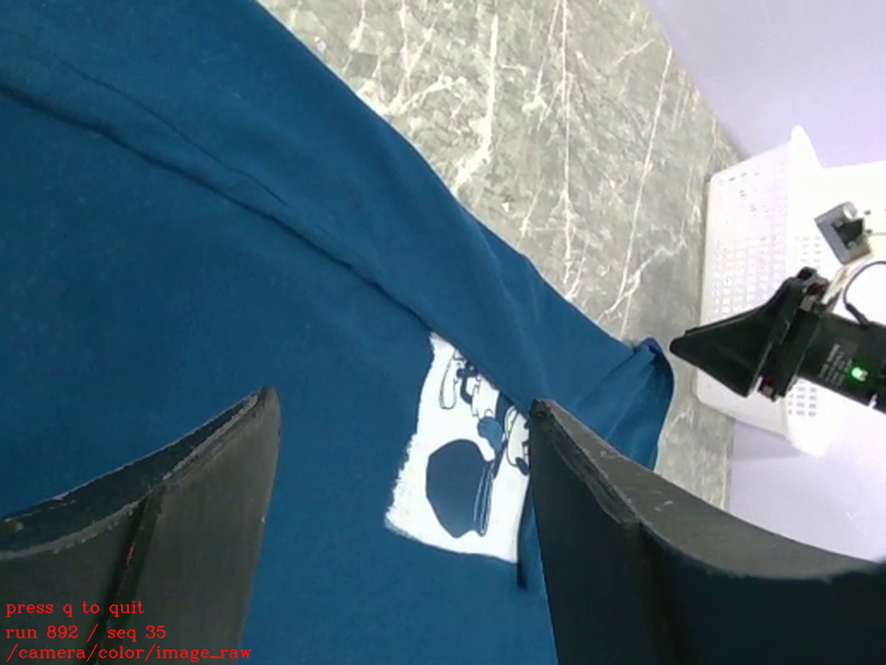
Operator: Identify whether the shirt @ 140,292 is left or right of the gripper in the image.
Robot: left
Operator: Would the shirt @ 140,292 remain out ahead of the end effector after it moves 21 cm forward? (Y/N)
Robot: N
